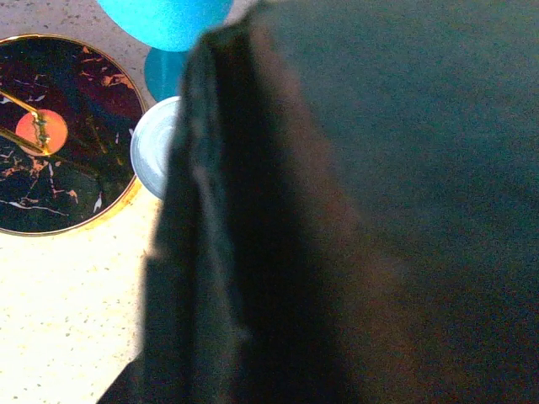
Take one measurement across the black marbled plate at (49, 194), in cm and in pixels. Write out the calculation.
True size: about 14.4 cm
Edges: (72, 40), (72, 226)
Size in the image = 226 - 40 = 186 px
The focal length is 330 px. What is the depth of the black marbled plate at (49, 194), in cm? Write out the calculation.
Distance from the camera = focal length * true size / size in the image = 330 * 14.4 / 186 = 25.5 cm
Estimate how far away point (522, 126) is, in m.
0.207
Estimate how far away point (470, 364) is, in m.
0.173
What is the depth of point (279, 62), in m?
0.215
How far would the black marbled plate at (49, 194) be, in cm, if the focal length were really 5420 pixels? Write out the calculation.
Distance from the camera = focal length * true size / size in the image = 5420 * 14.4 / 186 = 419.6 cm
